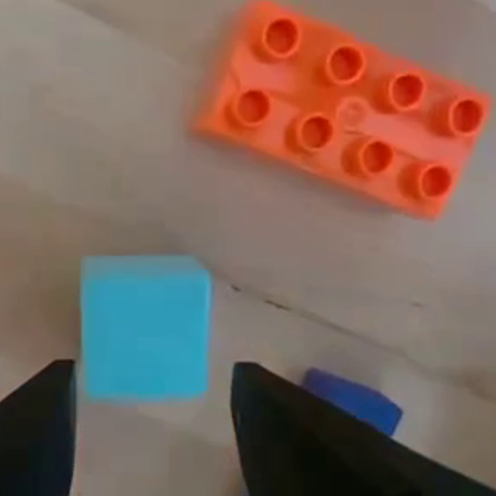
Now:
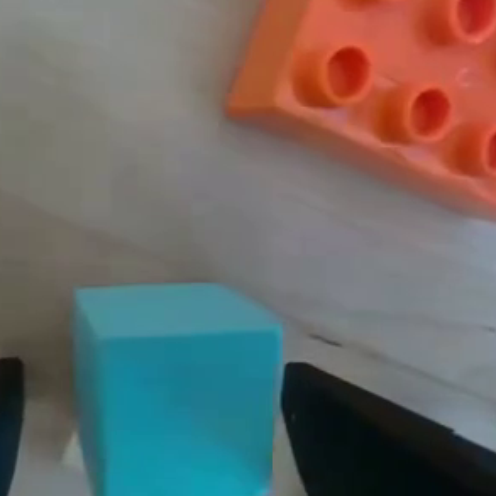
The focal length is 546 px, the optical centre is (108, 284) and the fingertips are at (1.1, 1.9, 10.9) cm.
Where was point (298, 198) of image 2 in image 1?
[243, 194]
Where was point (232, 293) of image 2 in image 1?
[193, 260]
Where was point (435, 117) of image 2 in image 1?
[326, 136]
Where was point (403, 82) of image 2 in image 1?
[298, 112]
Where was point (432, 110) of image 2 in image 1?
[324, 131]
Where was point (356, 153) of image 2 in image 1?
[270, 160]
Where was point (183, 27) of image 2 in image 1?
[156, 76]
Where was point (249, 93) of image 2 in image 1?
[198, 120]
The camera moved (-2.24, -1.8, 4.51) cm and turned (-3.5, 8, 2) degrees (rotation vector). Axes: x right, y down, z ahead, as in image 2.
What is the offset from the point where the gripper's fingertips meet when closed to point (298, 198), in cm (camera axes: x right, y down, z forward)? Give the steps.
Match in image 1: (243, 194)
Lens distortion: small
Corrected for the turn = (243, 194) rotated by (3.5, -8, -2) degrees = (162, 159)
Disparity in x = 162 - 298 = -136 px
Pixels from centre = 162 - 108 = 54 px
Depth = (focal length * move right - pixels from centre * move ahead) / disparity = (546 * (-2.24) - 54 * 4.51) / (-136) = (-1223.04 - 243.54) / (-136) = -1466.58 / (-136) = 10.8 cm
Right of the camera = (x - centre x) * depth / focal length = (298 - 108) * 10.8 / 546 = 3.8 cm
Down from the camera = (y - centre y) * depth / focal length = (198 - 284) * 10.8 / 546 = -1.7 cm
Offset = (right, down, depth) - fingertips = (3.8, -1.7, 10.8) - (1.1, 1.9, 10.9) = (2.7, -3.6, -0.1) cm
Between the fingers? no
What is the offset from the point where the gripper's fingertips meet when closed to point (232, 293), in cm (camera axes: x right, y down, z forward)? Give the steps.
Match in image 1: (193, 260)
Lens distortion: small
Corrected for the turn = (193, 260) rotated by (3.5, -8, -2) degrees = (115, 225)
Disparity in x = 115 - 232 = -117 px
Pixels from centre = 115 - 108 = 7 px
Depth = (focal length * move right - pixels from centre * move ahead) / disparity = (546 * (-2.24) - 7 * 4.51) / (-117) = (-1223.04 - 31.57) / (-117) = -1254.61 / (-117) = 10.7 cm
Right of the camera = (x - centre x) * depth / focal length = (232 - 108) * 10.7 / 546 = 2.4 cm
Down from the camera = (y - centre y) * depth / focal length = (293 - 284) * 10.7 / 546 = 0.2 cm
Offset = (right, down, depth) - fingertips = (2.4, 0.2, 10.7) - (1.1, 1.9, 10.9) = (1.3, -1.7, -0.2) cm
Between the fingers? maybe
